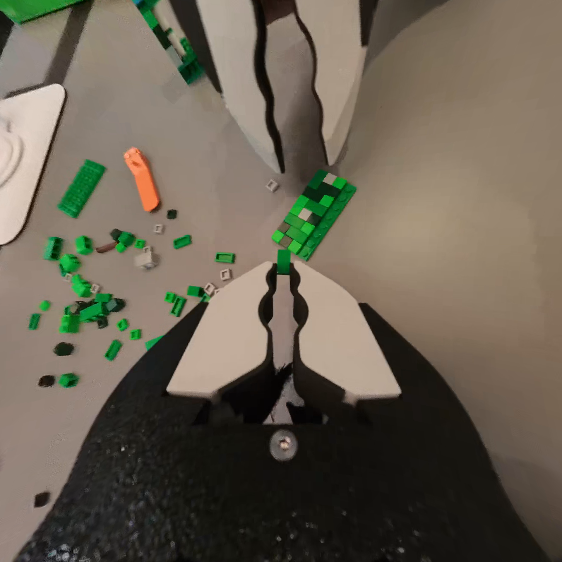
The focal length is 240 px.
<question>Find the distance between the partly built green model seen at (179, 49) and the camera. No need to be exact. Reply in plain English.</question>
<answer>The depth is 0.23m.</answer>
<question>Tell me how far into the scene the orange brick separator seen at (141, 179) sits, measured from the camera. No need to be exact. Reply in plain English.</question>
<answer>Looks like 0.23m.</answer>
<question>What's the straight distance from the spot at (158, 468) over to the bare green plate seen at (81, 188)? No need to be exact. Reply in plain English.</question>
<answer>It comes to 0.32m.</answer>
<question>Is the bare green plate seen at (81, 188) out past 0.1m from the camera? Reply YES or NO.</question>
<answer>YES.</answer>
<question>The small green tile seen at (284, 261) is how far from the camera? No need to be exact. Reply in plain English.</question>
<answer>0.14m from the camera.</answer>
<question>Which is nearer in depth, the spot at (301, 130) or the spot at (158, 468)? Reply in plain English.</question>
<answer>The closer one is the spot at (158, 468).</answer>
